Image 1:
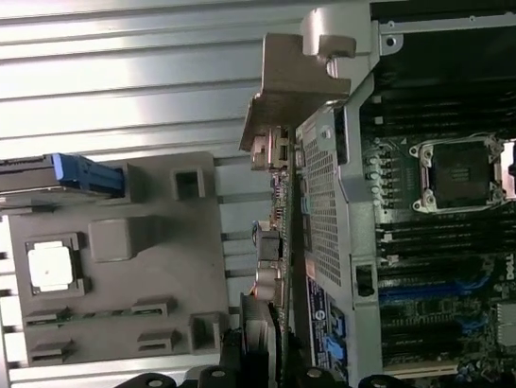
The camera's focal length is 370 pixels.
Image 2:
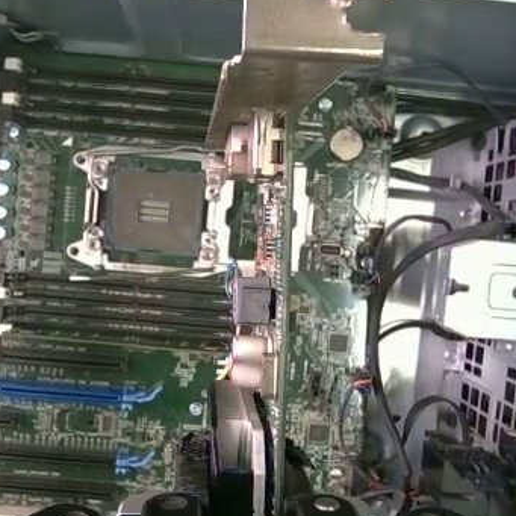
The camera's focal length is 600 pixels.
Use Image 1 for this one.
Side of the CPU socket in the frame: right.
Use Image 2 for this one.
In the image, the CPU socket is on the left.
